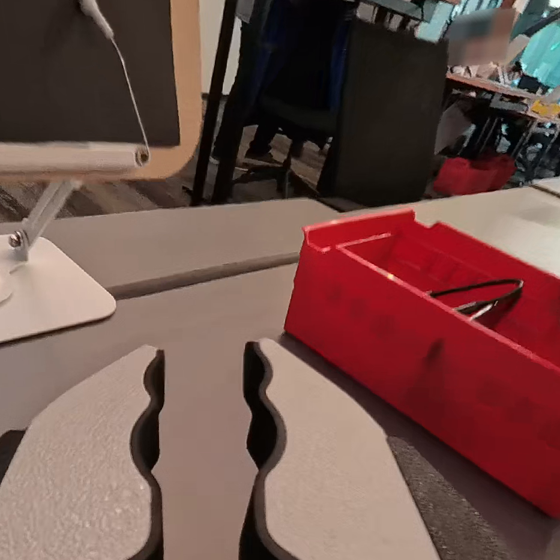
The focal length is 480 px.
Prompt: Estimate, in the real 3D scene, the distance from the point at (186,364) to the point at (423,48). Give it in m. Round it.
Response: 1.45 m

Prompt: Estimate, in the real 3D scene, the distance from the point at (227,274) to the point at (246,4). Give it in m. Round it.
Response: 2.66 m

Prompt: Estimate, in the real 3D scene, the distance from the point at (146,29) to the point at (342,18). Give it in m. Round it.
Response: 3.14 m

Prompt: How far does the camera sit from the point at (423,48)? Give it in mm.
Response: It's roughly 1588 mm from the lens.

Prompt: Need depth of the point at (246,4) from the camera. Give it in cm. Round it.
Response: Close to 285 cm.

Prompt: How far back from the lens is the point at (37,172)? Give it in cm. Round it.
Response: Estimated at 31 cm.

